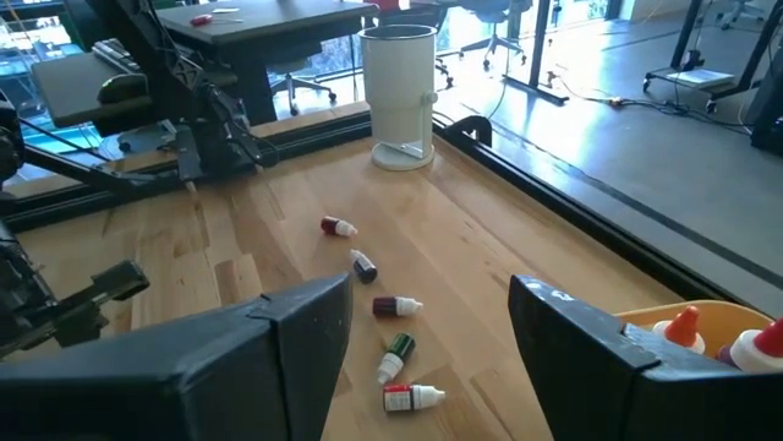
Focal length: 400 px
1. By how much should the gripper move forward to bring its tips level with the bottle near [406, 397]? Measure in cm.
14.2 cm.
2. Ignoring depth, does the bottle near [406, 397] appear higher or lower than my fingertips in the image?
Lower.
